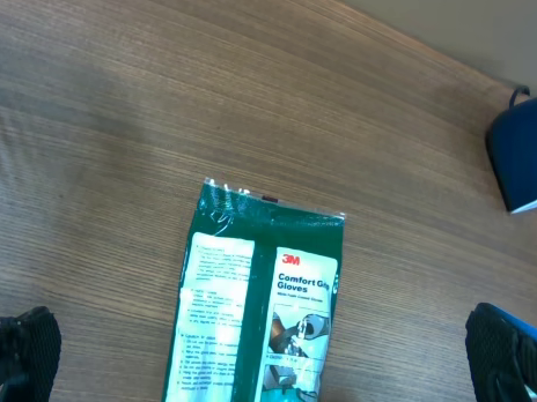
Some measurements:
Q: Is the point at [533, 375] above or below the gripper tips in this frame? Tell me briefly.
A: The point at [533, 375] appears below the gripper tips in the frame.
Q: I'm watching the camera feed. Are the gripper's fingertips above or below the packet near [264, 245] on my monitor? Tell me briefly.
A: In the photo, the gripper's fingertips are below the packet near [264, 245].
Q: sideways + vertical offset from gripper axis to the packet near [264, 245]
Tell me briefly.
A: Shift 0.006 meters to the left and 0.107 meters down.
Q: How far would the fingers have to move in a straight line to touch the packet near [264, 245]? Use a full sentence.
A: From the fingertips, the distance to the packet near [264, 245] comes to 0.225 meters.
